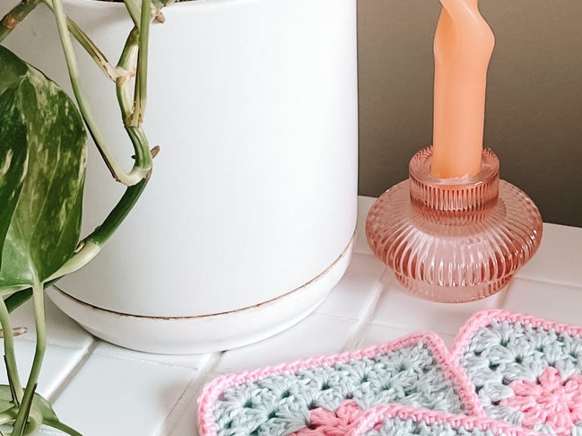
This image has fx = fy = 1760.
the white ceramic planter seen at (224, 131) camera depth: 59 cm
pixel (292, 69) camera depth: 60 cm
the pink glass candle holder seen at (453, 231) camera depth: 68 cm
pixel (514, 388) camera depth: 62 cm
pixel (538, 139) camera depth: 84 cm
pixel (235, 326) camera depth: 63 cm
